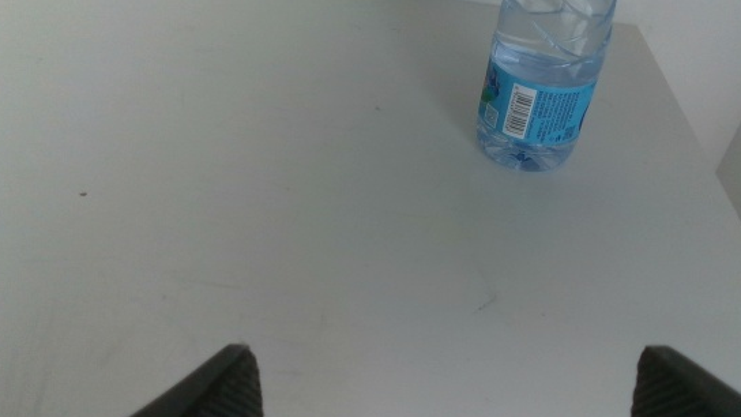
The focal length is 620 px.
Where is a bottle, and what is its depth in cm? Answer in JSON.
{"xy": [552, 33], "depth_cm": 33.6}
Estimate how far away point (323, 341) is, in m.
0.278
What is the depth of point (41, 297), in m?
0.275
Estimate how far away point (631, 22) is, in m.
0.592
